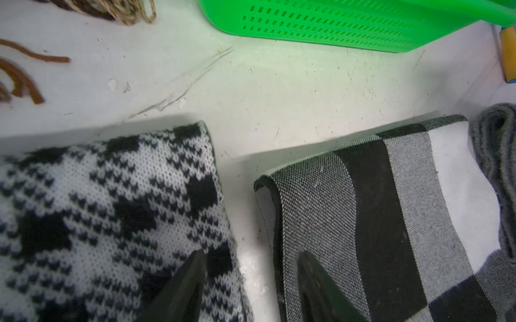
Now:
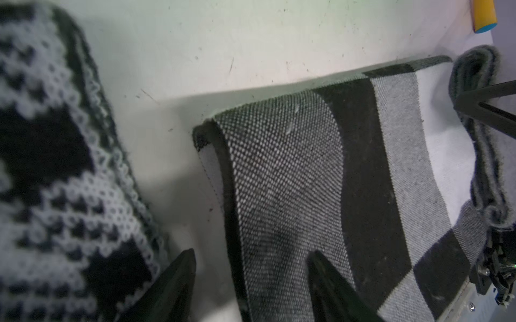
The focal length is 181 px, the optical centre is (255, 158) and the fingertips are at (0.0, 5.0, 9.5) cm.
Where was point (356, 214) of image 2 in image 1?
[369, 247]
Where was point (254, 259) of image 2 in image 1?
[291, 266]
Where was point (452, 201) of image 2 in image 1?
[475, 248]
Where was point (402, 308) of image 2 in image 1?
out of view
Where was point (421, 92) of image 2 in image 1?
[434, 148]
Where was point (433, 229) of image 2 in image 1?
[451, 272]
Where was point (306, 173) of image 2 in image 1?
[327, 213]
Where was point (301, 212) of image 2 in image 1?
[323, 239]
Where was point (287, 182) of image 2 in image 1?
[313, 217]
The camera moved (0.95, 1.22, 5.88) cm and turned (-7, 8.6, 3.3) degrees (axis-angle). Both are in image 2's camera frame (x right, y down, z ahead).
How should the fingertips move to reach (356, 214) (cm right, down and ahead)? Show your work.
Match in image 1: (369, 247)
Lens distortion: small
With the camera's turn undone = (369, 247) rotated by (7, -8.6, -3.3) degrees = (334, 210)
Parallax in x = 334 - 356 = -22 px
Pixels from centre = 334 - 255 = 79 px
Depth = (focal length · move right - pixels from centre · move ahead) / parallax = (181 · 0.95 - 79 · 5.88) / (-22) = (171.95 - 464.52) / (-22) = -292.57 / (-22) = 13.3 cm
Right of the camera ≈ 7.4 cm
Down from the camera ≈ 3.9 cm
From the fingertips = (right, down, depth) - fingertips = (7.4, 3.9, 13.3) - (0.0, 5.0, 9.5) = (7.4, -1.1, 3.8) cm
Would the fingertips close on that exact spot? no
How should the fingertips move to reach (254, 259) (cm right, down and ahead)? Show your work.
Match in image 1: (291, 266)
Lens distortion: small, but non-square pixels can throw off triangulation
Estimated depth ≈ 9.4 cm
Right of the camera ≈ 0.0 cm
Down from the camera ≈ 4.9 cm
From the fingertips = (right, down, depth) - fingertips = (0.0, 4.9, 9.4) - (0.0, 5.0, 9.5) = (0.0, -0.1, -0.1) cm
Would the fingertips close on that exact spot? yes
